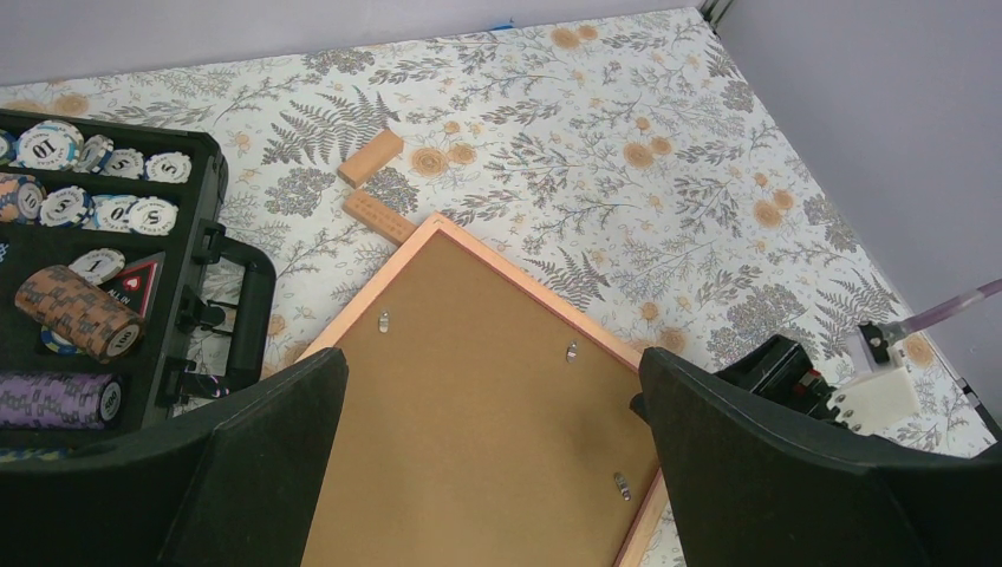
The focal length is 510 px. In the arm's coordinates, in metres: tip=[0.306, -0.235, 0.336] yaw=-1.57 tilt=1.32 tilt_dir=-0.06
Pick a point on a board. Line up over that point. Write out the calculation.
Board: at (492, 431)
Spot straight below the gripper: (414, 467)
Error right in the picture ≈ 0.066 m
Error up in the picture ≈ 0.032 m
Picture right, in the arm's axes = (cos(yaw), sin(yaw)) = (cos(-1.57), sin(-1.57)) = (0.001, -1.000)
Picture up, in the arm's axes = (-sin(yaw), cos(yaw)) = (1.000, 0.001)
Move = error right * picture right + error up * picture up = 0.066 * (0.001, -1.000) + 0.032 * (1.000, 0.001) = (0.032, -0.066) m
Goal = tip + move = (0.306, -0.235) + (0.032, -0.066) = (0.338, -0.301) m
Distance to move = sqrt(0.032^2 + (-0.066)^2) = 0.073 m
Lined up before the move (within 0.02 m)? 0.073 >= 0.02, so no
